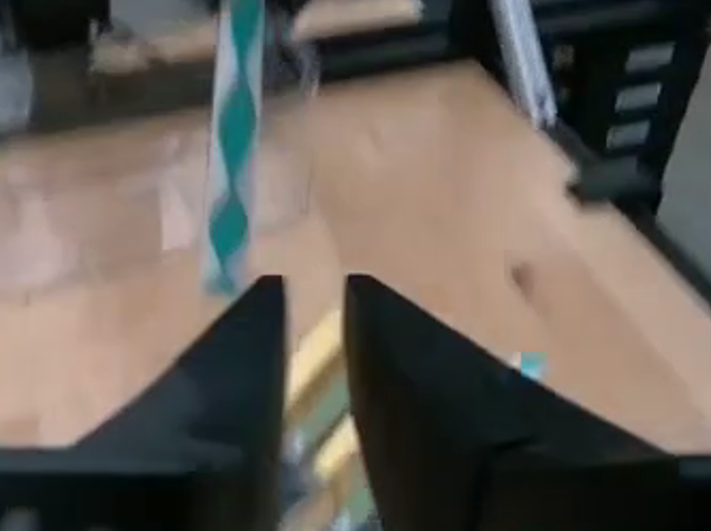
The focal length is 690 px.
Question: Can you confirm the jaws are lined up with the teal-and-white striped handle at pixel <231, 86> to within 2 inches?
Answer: Yes

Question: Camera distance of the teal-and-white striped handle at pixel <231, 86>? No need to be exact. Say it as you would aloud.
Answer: Five inches

